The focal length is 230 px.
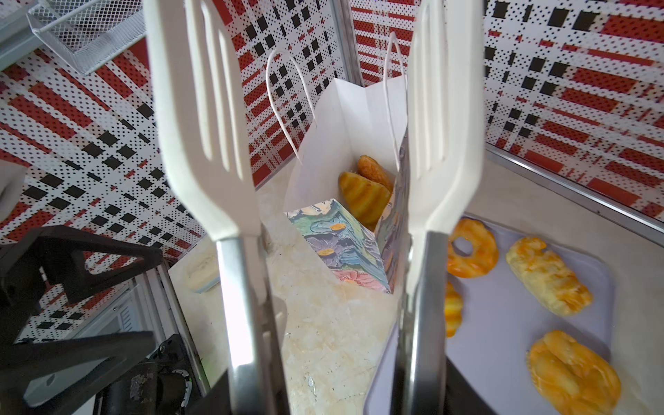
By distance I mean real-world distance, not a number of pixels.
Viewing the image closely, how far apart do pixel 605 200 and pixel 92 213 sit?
996 mm

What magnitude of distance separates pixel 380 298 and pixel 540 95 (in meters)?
0.45

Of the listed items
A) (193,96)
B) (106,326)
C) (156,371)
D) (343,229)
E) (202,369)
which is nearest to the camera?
(193,96)

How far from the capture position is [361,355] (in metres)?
0.40

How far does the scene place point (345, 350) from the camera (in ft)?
1.33

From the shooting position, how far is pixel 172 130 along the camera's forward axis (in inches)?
2.06

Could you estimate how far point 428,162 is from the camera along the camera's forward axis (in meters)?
0.07

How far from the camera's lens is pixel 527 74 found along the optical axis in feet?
1.33

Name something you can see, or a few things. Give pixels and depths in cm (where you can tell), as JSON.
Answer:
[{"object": "ring doughnut", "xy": [470, 251]}, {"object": "paper bag", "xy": [341, 237], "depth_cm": 28.5}]

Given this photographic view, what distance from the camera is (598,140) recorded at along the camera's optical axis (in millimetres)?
397

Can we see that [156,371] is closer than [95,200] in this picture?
Yes

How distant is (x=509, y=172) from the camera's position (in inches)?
19.01

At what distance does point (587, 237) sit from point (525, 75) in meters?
0.28

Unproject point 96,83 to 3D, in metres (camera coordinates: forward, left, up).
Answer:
(0.385, 0.399, 0.185)

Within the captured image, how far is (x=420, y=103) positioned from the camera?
6.8 cm

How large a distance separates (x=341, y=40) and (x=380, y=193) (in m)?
0.46

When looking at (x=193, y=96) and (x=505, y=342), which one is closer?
(x=193, y=96)

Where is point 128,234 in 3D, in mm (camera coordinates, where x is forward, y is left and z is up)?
(539, 485, -70)
